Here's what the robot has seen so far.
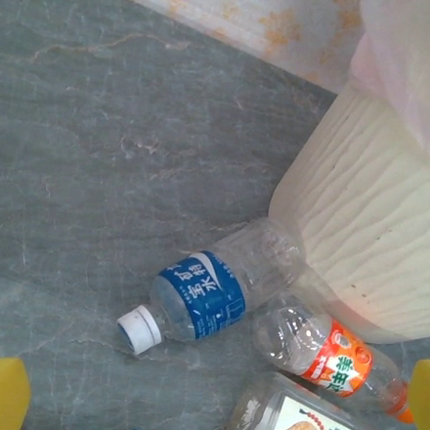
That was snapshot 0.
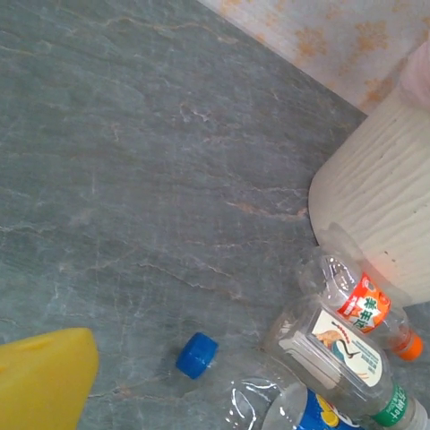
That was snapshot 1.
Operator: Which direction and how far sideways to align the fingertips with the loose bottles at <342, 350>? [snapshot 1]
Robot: It comes to 6.1 centimetres right.
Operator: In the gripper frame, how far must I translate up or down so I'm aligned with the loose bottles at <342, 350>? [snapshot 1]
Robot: A correction of 16.1 centimetres down.
